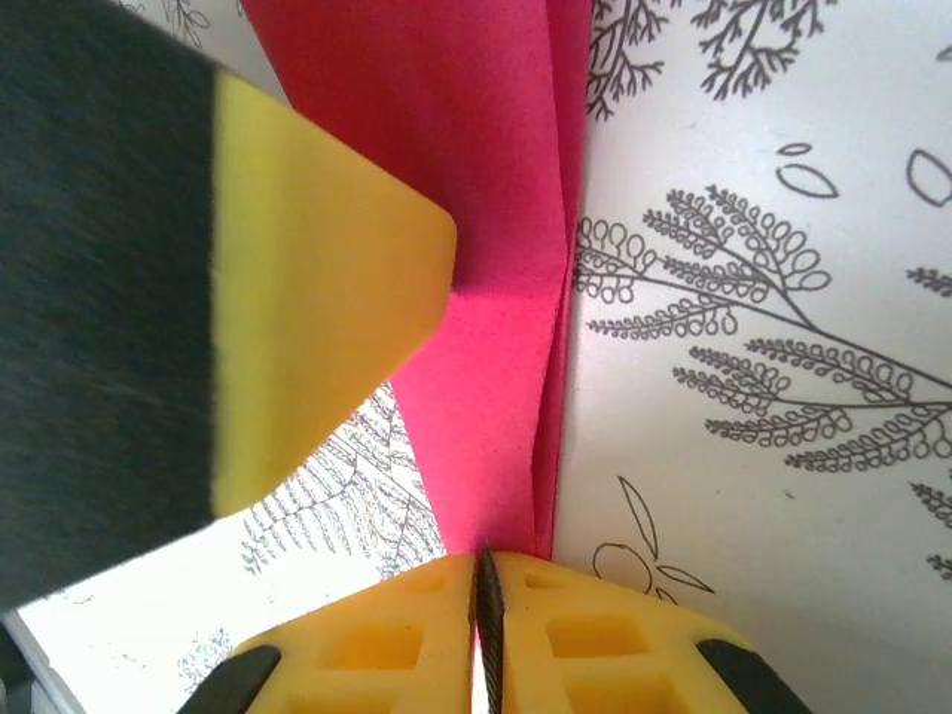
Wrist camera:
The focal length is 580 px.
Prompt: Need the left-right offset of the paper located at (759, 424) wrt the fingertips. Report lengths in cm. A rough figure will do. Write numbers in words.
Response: Right three centimetres.

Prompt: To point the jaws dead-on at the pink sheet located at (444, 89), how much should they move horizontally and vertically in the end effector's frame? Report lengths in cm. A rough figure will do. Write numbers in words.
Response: Left one centimetre, up seven centimetres.

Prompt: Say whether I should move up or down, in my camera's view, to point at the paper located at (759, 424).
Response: Up.

